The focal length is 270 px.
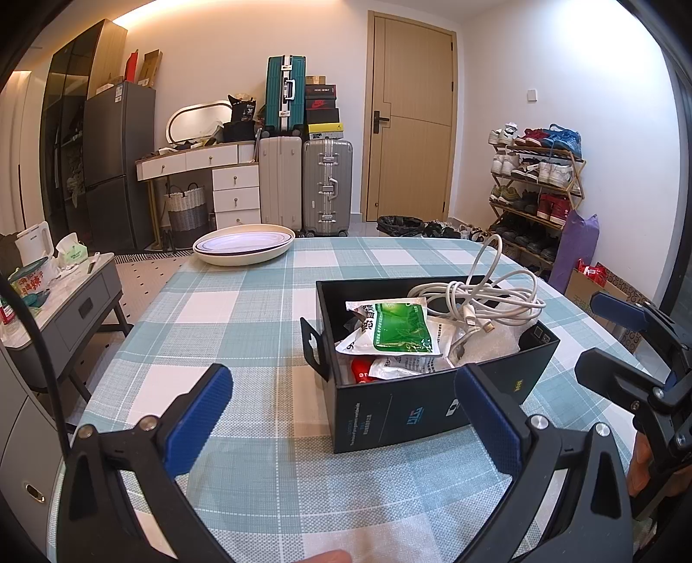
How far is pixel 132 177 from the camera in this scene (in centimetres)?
141.7

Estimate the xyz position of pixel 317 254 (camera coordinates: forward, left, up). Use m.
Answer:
(0.482, 0.049, 0.060)

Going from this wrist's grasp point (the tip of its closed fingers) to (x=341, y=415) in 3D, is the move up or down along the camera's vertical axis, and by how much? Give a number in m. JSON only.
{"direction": "down", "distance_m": 0.035}

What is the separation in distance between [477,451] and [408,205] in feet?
8.403

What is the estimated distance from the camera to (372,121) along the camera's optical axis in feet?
6.584

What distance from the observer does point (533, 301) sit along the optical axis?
0.516 ft

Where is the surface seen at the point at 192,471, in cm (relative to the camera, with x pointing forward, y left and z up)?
(12.6, 10.4, -12.5)

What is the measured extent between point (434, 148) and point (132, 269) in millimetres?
2775

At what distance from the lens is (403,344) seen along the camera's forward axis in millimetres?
170

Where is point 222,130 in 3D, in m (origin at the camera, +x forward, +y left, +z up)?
(1.491, 0.861, 1.108)

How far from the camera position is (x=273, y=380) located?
8.49 inches

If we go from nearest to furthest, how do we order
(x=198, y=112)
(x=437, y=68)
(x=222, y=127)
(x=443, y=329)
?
1. (x=443, y=329)
2. (x=222, y=127)
3. (x=198, y=112)
4. (x=437, y=68)

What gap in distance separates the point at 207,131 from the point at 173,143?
33.8cm

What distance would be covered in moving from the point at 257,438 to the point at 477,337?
17.7 cm

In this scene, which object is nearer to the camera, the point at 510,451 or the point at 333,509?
the point at 510,451

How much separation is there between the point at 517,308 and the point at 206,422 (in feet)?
0.641

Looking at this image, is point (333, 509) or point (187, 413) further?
point (333, 509)

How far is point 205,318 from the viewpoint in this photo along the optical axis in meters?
0.288

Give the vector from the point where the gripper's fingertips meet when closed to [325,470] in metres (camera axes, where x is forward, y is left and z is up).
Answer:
(0.014, 0.012, -0.085)

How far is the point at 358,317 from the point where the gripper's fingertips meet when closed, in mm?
88

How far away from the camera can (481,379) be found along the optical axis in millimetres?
92

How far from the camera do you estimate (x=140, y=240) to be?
5.429 feet

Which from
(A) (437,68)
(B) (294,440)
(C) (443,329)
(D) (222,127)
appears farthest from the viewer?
(A) (437,68)

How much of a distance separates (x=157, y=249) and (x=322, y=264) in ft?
6.490

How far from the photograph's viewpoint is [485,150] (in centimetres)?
185.7

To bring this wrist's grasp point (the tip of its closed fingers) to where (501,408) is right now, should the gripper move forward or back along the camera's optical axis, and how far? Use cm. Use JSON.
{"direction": "back", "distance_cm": 5.7}

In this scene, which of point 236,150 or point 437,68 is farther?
point 437,68
